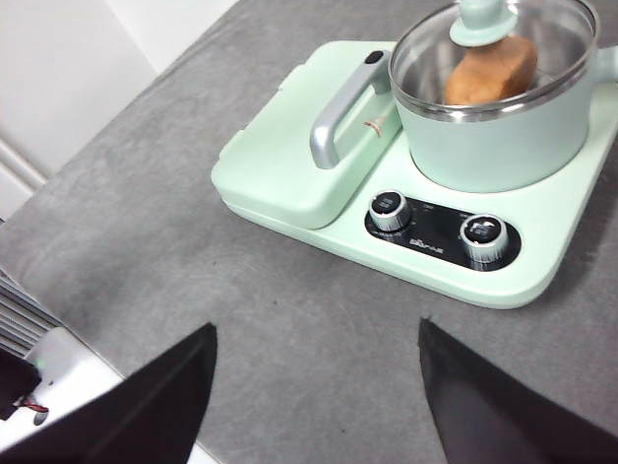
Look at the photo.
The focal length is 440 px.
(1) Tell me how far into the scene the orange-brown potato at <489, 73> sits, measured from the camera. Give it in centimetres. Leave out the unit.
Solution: 34.6
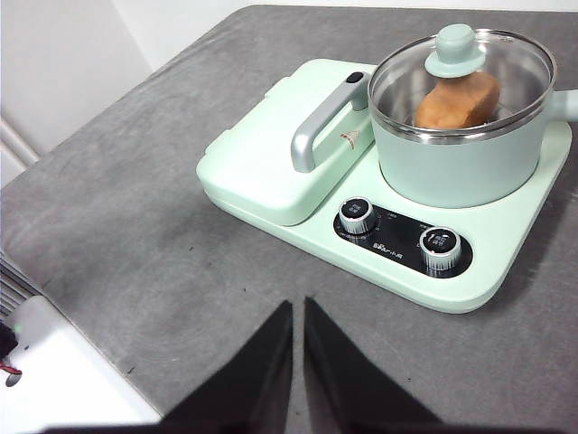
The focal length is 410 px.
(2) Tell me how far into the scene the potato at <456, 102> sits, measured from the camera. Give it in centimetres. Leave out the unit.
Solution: 35.9
